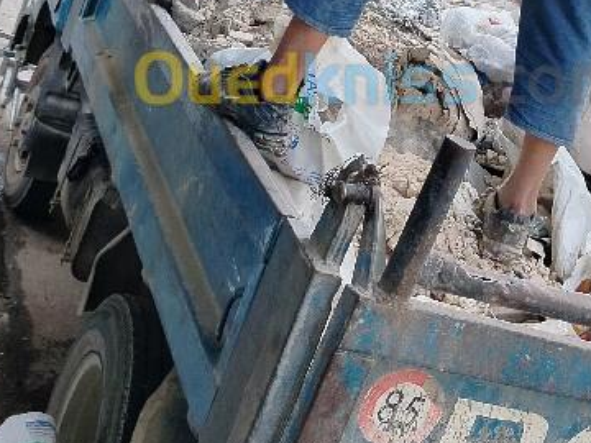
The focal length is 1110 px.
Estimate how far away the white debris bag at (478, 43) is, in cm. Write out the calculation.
Endpoints: (490, 7), (490, 81)
Actual span ≈ 22.5 cm
Span in the image = 81 - 7 = 74 px
Distance from the camera = focal length * actual span / span in the image = 1110 * 22.5 / 74 = 337.5 cm
